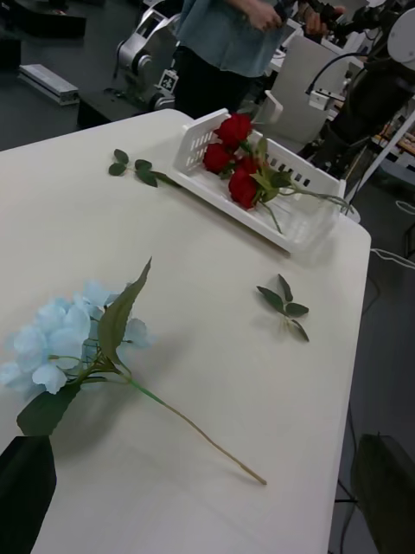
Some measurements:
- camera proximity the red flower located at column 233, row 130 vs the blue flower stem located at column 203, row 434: the blue flower stem
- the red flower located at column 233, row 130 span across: 77 mm
